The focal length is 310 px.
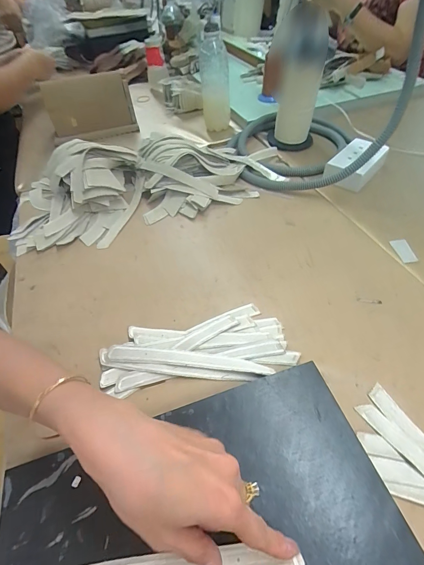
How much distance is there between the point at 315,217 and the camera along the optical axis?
493 mm

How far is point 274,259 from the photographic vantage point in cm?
46.1

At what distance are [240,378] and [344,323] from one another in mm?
150

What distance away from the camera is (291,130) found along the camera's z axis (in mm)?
644

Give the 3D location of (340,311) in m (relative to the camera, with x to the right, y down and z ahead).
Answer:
(0.164, 0.037, 0.395)

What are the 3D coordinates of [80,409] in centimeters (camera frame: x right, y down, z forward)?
(-8.9, 8.6, 21.1)

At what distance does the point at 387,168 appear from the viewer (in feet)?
1.915

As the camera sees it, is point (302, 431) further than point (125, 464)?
Yes

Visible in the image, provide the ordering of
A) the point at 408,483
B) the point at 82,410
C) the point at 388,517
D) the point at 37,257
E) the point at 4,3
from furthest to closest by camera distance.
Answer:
1. the point at 4,3
2. the point at 37,257
3. the point at 408,483
4. the point at 388,517
5. the point at 82,410

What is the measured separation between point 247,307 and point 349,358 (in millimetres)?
131

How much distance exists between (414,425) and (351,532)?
0.119 meters

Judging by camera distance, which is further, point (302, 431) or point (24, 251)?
point (24, 251)

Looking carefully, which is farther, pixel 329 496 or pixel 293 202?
pixel 293 202

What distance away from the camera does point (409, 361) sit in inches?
13.40

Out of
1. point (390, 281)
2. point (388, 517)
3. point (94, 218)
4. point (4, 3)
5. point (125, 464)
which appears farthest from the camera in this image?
point (4, 3)

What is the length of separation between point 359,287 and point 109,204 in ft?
1.406

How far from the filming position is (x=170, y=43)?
89.2 centimetres

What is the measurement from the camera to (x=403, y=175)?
56.6 centimetres

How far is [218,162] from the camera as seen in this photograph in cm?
58.7

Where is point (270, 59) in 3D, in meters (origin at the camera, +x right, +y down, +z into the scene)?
(0.123, -0.472, 0.655)

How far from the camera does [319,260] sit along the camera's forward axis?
1.466 feet

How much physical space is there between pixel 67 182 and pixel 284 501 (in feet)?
1.761

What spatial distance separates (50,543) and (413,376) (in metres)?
0.365
